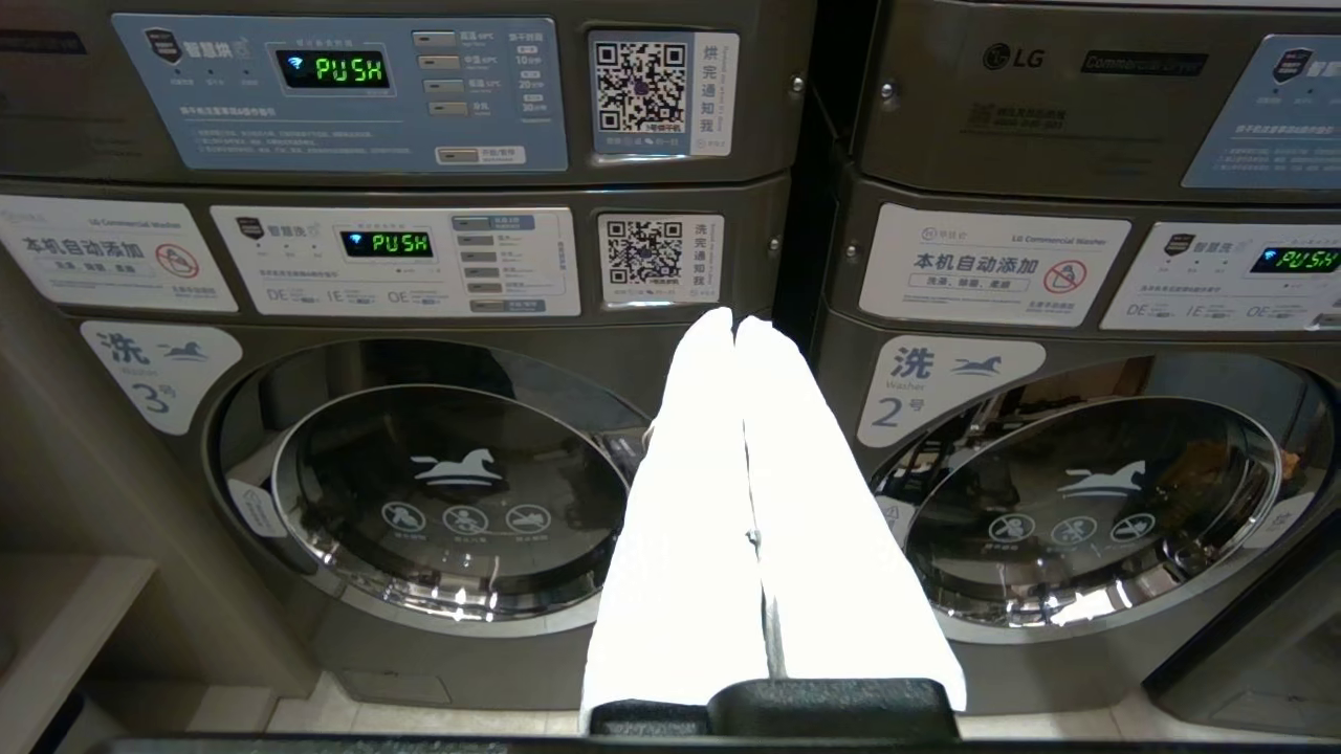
| the QR sticker at (640,66) distance from viewpoint | 46.6cm |
| estimated width of the QR sticker at (640,66) | 6.3cm |
